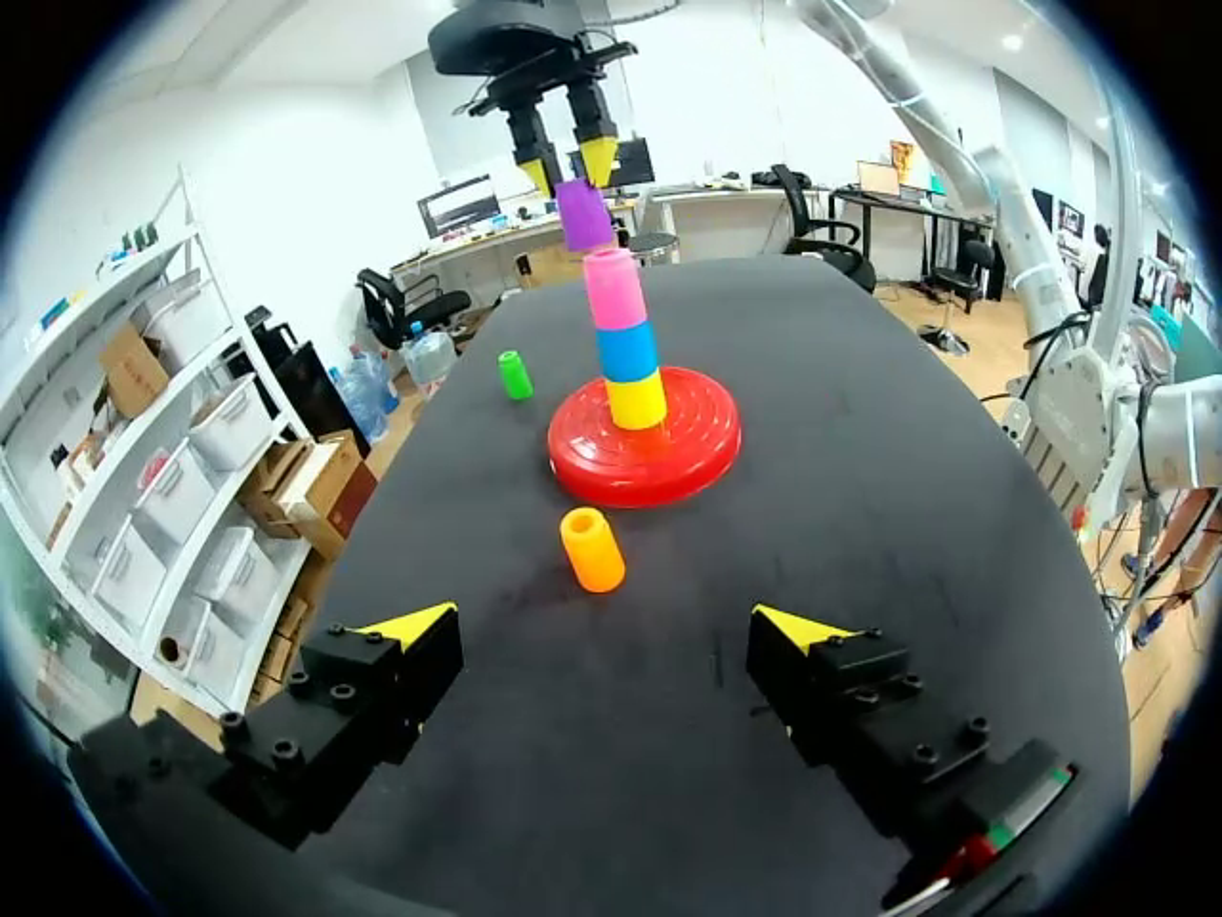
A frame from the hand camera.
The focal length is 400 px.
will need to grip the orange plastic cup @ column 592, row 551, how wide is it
2.9 cm
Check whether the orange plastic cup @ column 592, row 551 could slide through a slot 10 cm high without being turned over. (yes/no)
yes
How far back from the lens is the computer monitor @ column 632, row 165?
200.6 cm
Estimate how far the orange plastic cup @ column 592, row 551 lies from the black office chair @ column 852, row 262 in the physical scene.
186.1 cm
